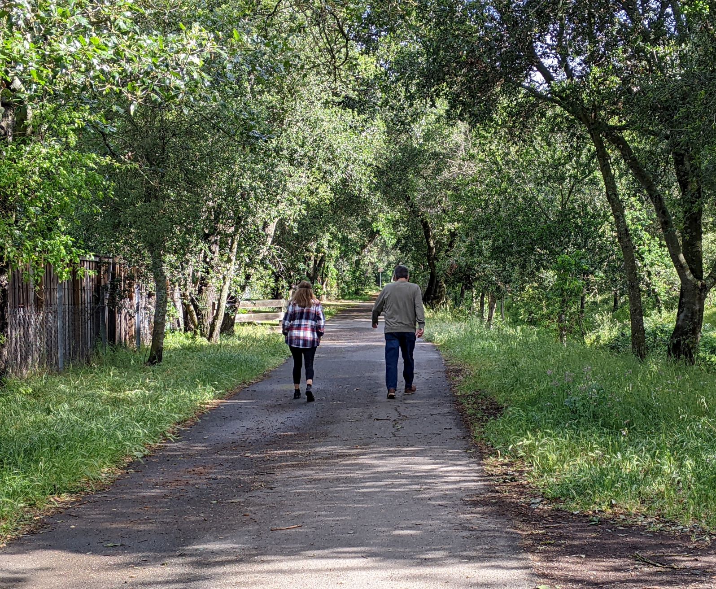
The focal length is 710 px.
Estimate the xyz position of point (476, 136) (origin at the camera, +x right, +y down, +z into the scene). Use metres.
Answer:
(2.29, -3.05, 13.59)

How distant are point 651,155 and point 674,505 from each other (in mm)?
7252

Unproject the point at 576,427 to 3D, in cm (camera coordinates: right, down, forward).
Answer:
(214, 130, 690)

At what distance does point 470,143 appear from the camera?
21.3 meters

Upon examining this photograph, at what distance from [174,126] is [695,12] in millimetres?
8010

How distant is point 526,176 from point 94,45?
11520 mm

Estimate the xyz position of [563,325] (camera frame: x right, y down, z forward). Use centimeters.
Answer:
(459, 70, 1576)

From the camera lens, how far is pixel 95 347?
1338cm

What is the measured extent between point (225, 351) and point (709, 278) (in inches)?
372

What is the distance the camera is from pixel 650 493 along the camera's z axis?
198 inches

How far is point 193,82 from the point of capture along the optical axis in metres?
8.19

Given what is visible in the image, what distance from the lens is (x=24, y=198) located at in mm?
7730

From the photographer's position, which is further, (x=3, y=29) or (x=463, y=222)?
(x=463, y=222)

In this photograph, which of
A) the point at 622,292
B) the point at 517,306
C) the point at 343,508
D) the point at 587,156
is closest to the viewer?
the point at 343,508

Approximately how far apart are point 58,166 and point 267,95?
25.4 feet

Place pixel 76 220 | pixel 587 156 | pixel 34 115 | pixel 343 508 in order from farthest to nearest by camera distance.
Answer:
pixel 587 156 → pixel 76 220 → pixel 34 115 → pixel 343 508

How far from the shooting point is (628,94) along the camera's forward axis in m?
10.1

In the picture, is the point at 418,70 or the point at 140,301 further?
the point at 140,301

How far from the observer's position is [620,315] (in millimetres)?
26359

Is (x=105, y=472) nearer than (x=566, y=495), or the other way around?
(x=566, y=495)

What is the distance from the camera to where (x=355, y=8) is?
33.4 ft

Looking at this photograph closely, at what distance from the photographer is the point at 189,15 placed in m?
10.4

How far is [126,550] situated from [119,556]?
102 millimetres
